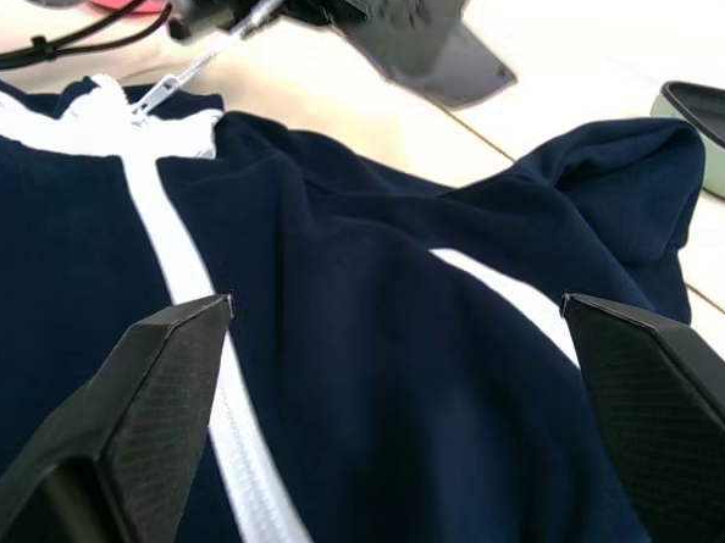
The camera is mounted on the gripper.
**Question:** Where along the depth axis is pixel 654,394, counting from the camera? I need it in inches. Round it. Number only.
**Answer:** 3

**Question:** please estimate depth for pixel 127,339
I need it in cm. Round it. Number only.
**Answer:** 7

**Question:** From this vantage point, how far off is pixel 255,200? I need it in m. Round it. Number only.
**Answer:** 0.19

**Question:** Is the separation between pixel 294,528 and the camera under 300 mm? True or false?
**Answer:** true

